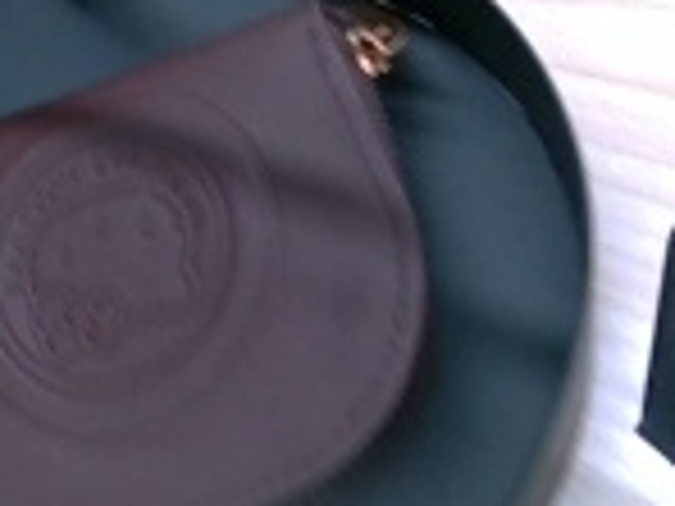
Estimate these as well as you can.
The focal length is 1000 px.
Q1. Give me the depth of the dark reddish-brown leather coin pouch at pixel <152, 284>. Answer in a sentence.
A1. The dark reddish-brown leather coin pouch at pixel <152, 284> sits 17.1 cm from the camera.

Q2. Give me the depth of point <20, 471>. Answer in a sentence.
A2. Point <20, 471> sits 16.9 cm from the camera.

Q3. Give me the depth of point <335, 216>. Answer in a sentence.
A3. Point <335, 216> sits 16.8 cm from the camera.

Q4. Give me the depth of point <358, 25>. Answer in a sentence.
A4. Point <358, 25> sits 20.2 cm from the camera.

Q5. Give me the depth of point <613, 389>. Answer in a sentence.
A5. Point <613, 389> sits 17.1 cm from the camera.

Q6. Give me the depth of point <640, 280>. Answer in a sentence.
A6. Point <640, 280> sits 17.6 cm from the camera.

